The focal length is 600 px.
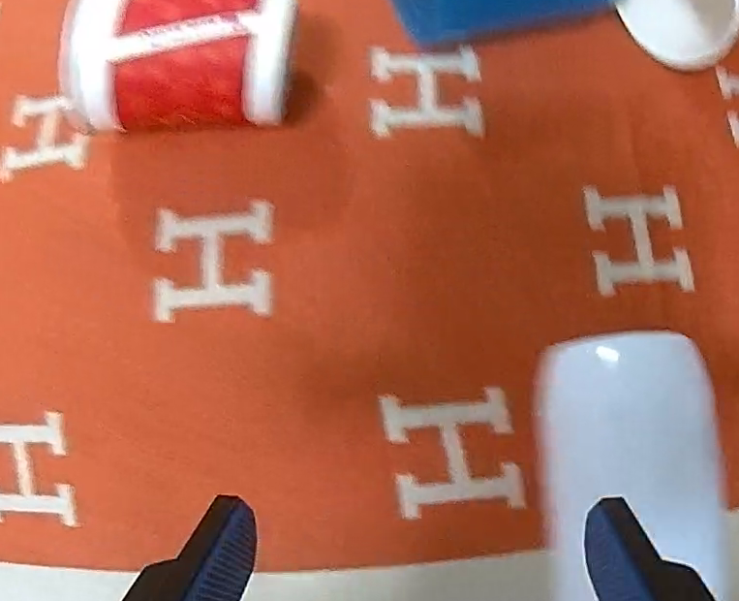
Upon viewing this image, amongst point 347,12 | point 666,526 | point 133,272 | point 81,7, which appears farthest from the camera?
point 347,12

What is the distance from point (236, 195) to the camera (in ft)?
0.775

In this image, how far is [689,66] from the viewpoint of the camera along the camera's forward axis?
240 mm

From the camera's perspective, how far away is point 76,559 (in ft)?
0.664

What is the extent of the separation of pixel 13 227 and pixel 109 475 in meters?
0.119

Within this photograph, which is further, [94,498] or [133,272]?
[133,272]

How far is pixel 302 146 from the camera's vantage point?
24.1 centimetres

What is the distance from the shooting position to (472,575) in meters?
0.203

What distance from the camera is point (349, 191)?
237 millimetres

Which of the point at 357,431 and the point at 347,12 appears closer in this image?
the point at 357,431

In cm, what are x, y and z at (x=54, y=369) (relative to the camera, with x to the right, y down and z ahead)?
(-13.0, 2.6, 22.0)

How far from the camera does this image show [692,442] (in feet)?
0.543

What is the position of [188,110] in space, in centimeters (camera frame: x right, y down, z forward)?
(-6.8, -7.1, 20.9)

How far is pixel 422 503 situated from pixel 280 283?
9.9 cm

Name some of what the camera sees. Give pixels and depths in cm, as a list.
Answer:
- orange table cloth [340,275]: 22.9 cm
- red paper cup [182,58]: 19.2 cm

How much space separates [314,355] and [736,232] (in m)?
0.196

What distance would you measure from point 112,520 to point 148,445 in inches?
1.35

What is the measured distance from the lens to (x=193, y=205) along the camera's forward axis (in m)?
0.235
